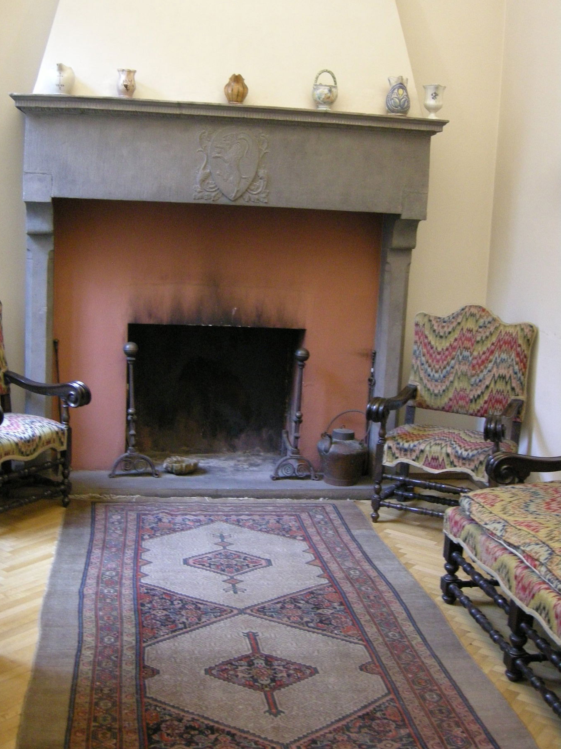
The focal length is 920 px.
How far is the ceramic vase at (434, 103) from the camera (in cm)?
497.5
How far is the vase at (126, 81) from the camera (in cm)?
476.4
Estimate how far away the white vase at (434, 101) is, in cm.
497.5
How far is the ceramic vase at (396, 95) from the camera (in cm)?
494.4
